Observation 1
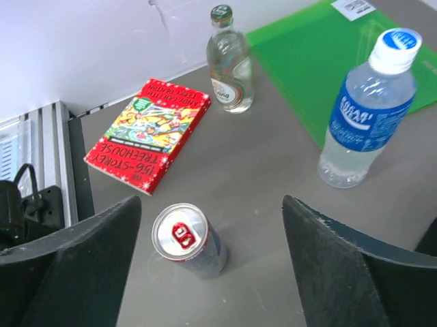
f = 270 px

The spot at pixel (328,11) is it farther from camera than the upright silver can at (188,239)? Yes
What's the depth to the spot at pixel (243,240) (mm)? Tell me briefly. Looks like 355 millimetres.
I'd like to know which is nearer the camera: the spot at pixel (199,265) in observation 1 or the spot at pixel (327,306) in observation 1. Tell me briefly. Looks like the spot at pixel (327,306) in observation 1.
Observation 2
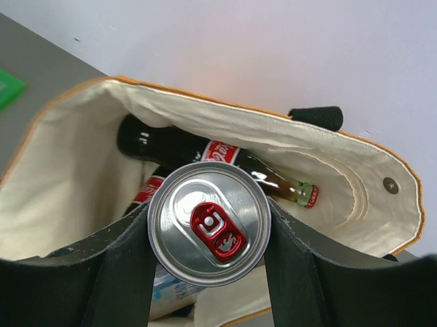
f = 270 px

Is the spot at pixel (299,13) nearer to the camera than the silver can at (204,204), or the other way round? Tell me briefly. The silver can at (204,204) is closer to the camera.
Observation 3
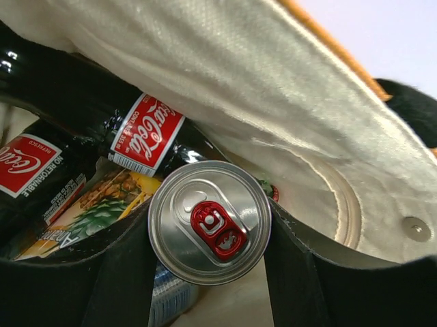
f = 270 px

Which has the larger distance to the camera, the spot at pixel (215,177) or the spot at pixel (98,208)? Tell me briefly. The spot at pixel (98,208), it's more distant.
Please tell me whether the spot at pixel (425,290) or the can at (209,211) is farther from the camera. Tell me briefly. I think the can at (209,211).
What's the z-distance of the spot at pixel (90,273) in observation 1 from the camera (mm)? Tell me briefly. About 90 millimetres from the camera.
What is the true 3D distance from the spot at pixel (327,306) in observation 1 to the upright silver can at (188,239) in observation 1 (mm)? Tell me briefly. Looks like 155 millimetres.
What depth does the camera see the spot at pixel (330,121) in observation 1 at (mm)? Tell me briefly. It's 292 millimetres away.
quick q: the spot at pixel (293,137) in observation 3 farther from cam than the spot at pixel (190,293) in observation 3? No
